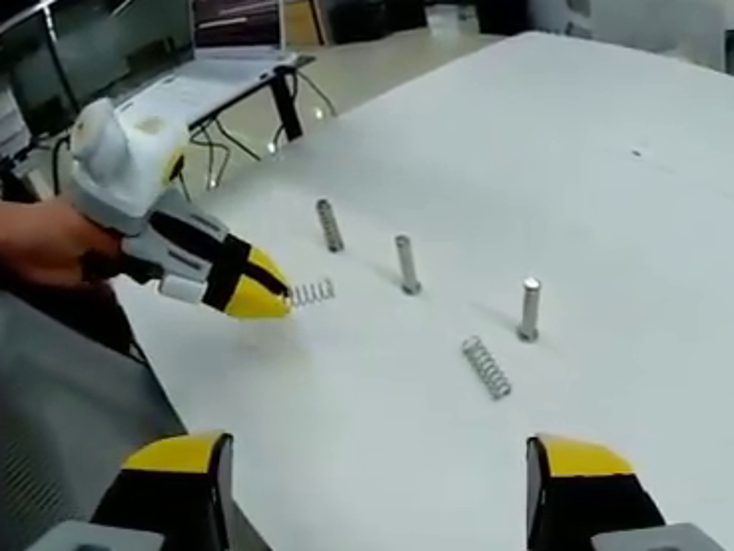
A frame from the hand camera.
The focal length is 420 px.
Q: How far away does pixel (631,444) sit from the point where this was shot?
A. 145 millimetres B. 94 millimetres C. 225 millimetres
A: C
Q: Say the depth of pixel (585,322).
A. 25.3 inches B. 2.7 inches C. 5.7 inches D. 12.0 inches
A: D
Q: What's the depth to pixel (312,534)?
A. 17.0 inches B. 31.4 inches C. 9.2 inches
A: C
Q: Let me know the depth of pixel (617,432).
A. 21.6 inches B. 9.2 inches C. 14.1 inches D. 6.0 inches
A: B
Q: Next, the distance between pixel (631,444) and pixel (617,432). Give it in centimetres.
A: 1.4 centimetres
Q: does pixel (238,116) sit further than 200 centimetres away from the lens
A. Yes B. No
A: A
